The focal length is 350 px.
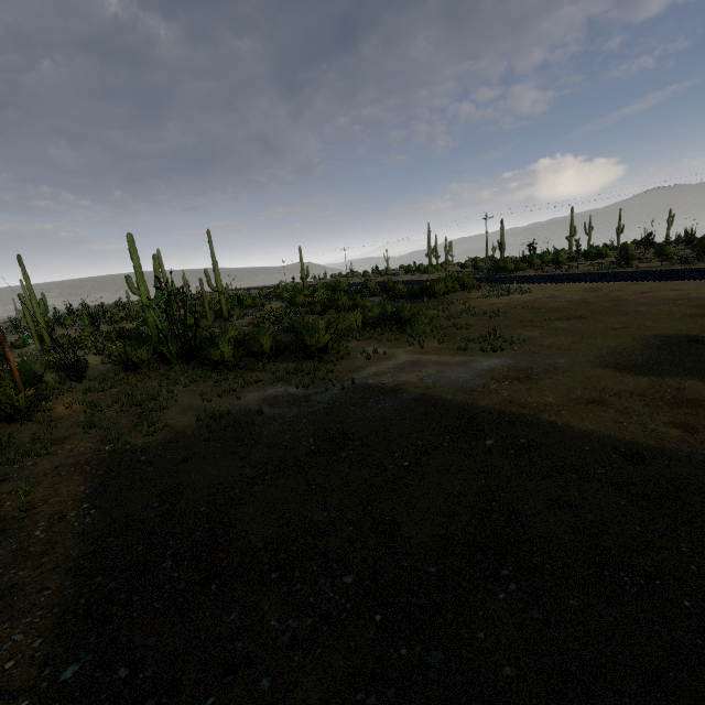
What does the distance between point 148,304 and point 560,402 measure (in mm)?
21499

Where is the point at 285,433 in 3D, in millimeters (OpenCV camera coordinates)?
(-1870, 2272, 9891)

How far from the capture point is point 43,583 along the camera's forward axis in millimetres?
5676

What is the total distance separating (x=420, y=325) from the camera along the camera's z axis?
2130cm

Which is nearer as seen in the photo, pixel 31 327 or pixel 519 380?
pixel 519 380

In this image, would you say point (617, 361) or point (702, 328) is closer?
point (617, 361)

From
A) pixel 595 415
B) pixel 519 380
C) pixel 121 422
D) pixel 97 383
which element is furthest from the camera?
pixel 97 383

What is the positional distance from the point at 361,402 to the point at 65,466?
8.57m

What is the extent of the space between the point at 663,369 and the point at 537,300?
51.0ft

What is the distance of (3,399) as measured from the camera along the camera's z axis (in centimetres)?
1329

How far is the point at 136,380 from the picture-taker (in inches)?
687

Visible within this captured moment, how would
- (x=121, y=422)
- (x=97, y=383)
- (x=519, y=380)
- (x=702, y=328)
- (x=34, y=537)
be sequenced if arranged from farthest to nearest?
(x=97, y=383), (x=702, y=328), (x=121, y=422), (x=519, y=380), (x=34, y=537)

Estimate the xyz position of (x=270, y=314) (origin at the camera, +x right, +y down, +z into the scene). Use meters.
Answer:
(-7.92, -3.67, 34.03)

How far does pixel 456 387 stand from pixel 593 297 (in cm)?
1749

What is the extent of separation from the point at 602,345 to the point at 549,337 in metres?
2.35

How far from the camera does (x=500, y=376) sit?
1198 centimetres

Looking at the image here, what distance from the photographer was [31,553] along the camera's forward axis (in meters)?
6.47

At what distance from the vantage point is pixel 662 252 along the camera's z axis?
41.0 metres

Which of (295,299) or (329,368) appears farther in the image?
(295,299)

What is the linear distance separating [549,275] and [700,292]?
1863 centimetres

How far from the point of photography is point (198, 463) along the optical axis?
29.3 ft

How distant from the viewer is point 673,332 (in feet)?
46.6

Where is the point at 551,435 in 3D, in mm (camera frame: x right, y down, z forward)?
(4490, 1878, 7961)
